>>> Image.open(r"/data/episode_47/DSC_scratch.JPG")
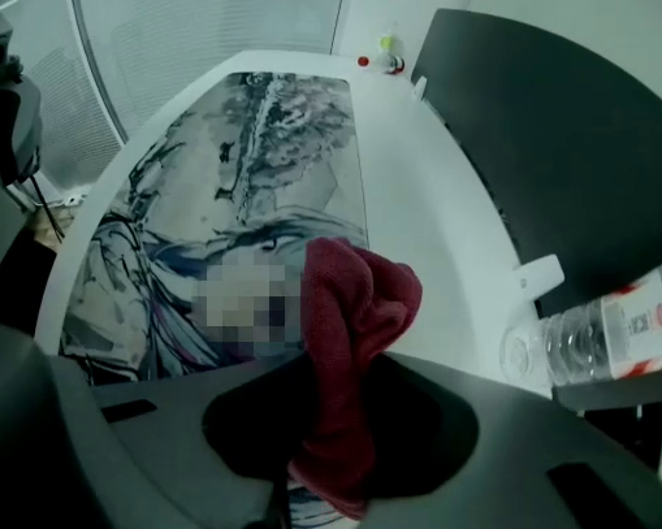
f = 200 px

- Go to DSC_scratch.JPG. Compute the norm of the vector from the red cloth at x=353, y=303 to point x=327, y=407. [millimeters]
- About 53 millimeters
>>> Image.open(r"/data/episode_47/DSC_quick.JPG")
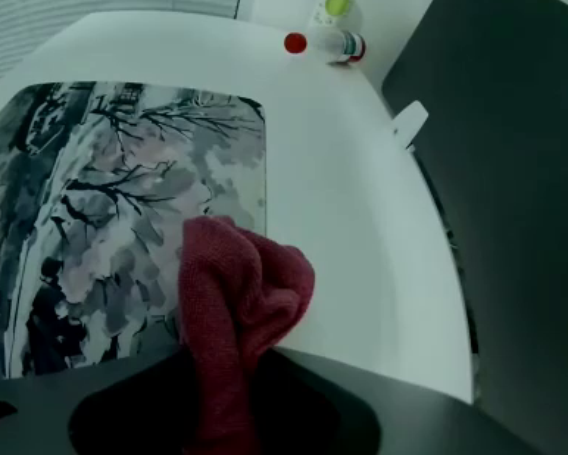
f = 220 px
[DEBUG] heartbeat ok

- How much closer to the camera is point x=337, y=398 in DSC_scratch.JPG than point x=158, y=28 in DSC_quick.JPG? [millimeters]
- 178 millimeters
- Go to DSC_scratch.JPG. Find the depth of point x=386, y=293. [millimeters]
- About 101 millimeters
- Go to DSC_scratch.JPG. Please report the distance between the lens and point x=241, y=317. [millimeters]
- About 140 millimeters
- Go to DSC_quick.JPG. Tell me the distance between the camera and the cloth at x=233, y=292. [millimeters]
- About 91 millimeters
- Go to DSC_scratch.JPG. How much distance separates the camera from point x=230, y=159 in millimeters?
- About 203 millimeters
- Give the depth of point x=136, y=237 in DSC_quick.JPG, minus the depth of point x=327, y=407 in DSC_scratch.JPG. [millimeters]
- 32 millimeters
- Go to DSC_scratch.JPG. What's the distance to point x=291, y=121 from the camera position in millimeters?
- About 249 millimeters
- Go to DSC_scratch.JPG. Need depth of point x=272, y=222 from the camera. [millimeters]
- About 175 millimeters
